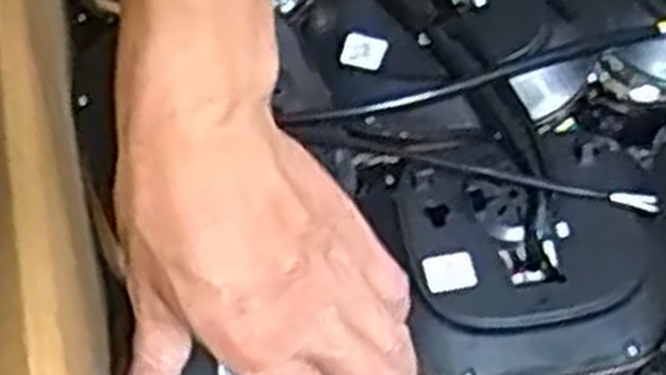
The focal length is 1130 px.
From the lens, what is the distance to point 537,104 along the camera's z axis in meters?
0.53

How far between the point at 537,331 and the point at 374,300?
0.09m

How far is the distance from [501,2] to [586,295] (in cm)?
14.6

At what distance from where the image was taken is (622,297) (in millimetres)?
507

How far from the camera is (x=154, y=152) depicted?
0.40 meters

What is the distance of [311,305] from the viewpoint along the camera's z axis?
42.0 centimetres

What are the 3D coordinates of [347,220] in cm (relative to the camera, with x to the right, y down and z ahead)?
(0.6, 1.3, 44.4)

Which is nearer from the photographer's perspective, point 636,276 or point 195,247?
point 195,247

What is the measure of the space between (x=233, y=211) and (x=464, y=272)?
0.13m

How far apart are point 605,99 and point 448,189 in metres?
0.14

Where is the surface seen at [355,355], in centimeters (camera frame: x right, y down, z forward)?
(0.9, 6.4, 43.3)

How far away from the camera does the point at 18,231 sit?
36.1 centimetres

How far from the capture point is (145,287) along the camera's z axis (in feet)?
1.42

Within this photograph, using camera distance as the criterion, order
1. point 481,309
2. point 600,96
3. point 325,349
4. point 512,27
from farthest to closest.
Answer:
point 600,96 > point 512,27 > point 481,309 > point 325,349

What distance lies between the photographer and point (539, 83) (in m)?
0.53

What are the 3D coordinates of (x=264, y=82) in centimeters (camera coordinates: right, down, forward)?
(-2.5, -3.8, 41.2)

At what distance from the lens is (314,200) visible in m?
0.43

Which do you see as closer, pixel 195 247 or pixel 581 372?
pixel 195 247

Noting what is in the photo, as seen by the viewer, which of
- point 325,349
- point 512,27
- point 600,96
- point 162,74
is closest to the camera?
point 162,74

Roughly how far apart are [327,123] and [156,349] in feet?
0.47

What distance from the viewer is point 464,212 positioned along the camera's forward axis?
1.675ft

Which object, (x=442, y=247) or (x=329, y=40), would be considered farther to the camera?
(x=329, y=40)

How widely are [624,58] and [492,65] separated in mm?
88
